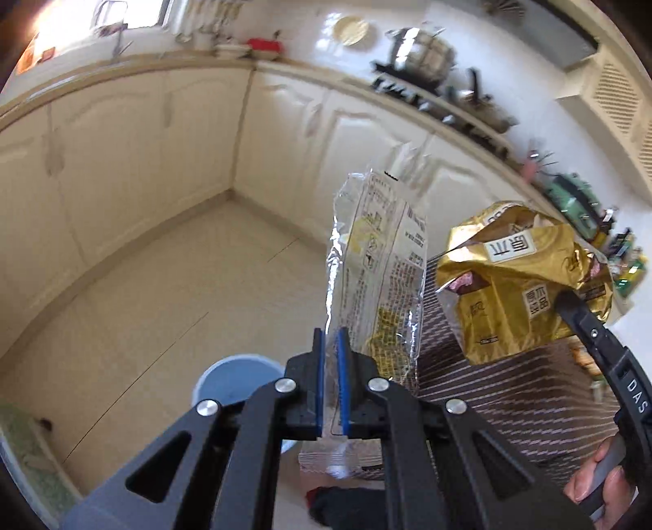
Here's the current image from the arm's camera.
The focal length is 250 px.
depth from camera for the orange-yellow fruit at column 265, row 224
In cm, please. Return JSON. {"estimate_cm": null}
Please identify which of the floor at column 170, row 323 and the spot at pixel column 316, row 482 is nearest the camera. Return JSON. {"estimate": "spot at pixel column 316, row 482"}
